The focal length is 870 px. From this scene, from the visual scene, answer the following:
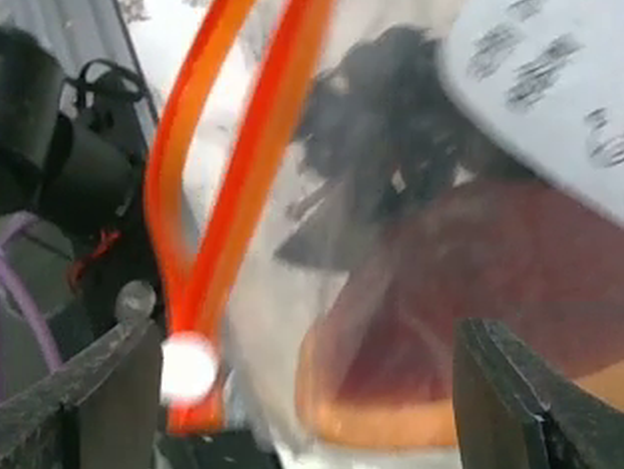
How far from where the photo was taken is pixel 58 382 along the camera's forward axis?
0.361 ft

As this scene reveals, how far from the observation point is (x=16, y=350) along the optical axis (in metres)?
0.560

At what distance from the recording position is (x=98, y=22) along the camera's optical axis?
2.135 ft

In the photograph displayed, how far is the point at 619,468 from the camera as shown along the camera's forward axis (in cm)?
8.1

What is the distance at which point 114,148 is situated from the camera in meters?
0.545

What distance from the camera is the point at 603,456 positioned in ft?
0.276

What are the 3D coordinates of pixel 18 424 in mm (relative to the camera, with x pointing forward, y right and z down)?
(97, -32, 21)

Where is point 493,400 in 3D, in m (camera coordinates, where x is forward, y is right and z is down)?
(0.117, 0.025, 0.023)

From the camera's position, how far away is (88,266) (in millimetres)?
551

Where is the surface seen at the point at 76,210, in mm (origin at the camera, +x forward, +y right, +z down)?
(524, -141, -14)

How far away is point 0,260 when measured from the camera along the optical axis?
0.597 m

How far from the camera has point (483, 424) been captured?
127 mm
